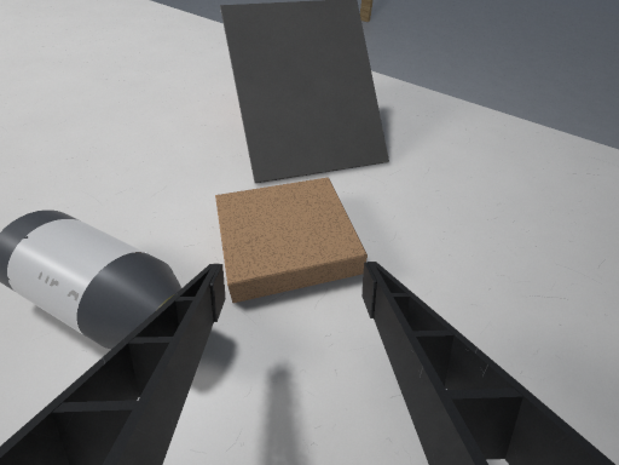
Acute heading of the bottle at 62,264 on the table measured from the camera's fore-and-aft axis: 65°
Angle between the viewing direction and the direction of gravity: 42°
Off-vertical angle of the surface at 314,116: 50°
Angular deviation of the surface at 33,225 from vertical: 84°
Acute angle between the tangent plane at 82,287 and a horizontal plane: 27°
